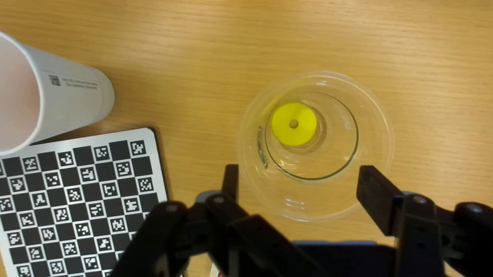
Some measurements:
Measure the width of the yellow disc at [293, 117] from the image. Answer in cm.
3.1
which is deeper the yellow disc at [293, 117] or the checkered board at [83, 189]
checkered board
